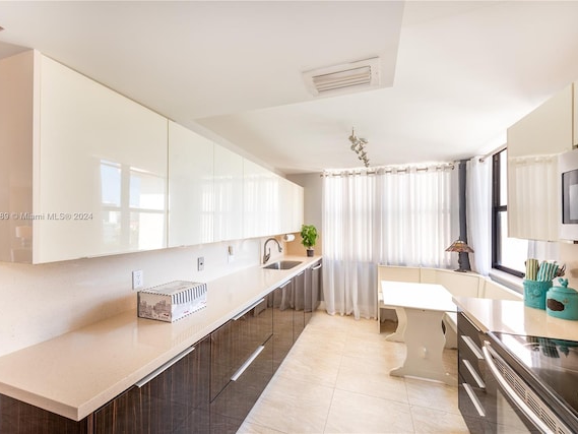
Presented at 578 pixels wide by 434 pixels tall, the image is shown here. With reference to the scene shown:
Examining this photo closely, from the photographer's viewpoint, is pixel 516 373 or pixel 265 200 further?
pixel 265 200

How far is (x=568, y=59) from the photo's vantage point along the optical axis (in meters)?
1.36

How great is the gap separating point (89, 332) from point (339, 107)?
82.2 inches

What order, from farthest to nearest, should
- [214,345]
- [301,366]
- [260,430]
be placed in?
[301,366]
[260,430]
[214,345]

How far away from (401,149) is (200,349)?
2874mm

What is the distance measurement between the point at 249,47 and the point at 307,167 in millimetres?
2946

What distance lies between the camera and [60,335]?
1230 mm

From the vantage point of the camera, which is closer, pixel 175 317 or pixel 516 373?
pixel 516 373

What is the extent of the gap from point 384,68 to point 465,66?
66 cm

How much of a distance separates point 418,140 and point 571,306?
1815 mm

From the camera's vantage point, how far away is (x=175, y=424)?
1.15 m

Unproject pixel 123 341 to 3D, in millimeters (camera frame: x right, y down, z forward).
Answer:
(-791, 591, 1206)

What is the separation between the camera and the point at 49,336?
3.91ft

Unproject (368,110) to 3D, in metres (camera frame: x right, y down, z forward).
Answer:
(0.61, -0.83, 1.98)

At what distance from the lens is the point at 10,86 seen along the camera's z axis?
951 millimetres

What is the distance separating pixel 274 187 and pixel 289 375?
6.59ft

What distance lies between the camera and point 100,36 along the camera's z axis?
920mm

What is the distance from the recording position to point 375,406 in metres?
2.04

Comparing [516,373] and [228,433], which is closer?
[516,373]

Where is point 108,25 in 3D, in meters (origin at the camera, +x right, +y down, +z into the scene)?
(-0.63, -0.66, 0.87)

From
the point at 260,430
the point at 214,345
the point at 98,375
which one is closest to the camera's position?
the point at 98,375

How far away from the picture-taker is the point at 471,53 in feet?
4.33

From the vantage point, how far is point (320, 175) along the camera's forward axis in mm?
4289
